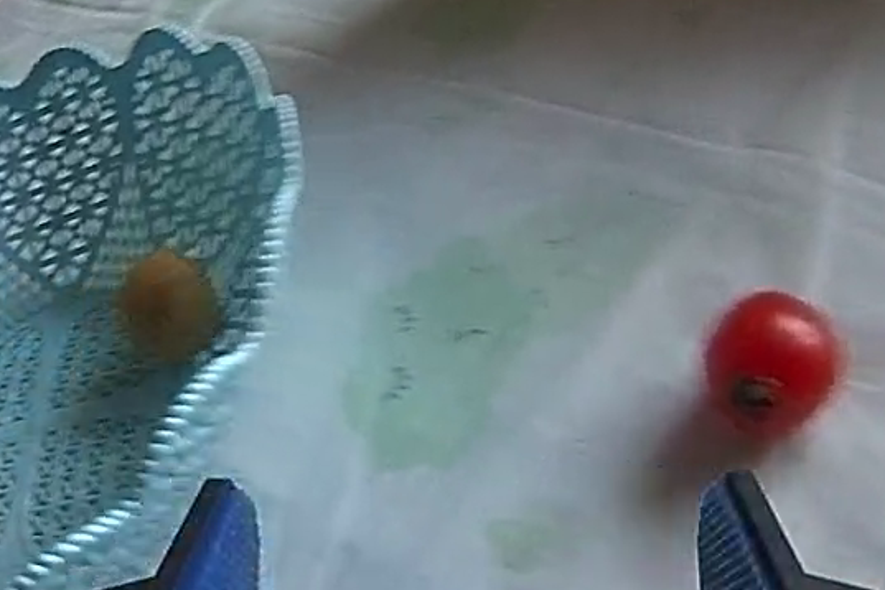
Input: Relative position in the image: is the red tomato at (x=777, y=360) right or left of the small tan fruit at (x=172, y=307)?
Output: right
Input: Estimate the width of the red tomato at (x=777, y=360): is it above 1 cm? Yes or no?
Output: yes
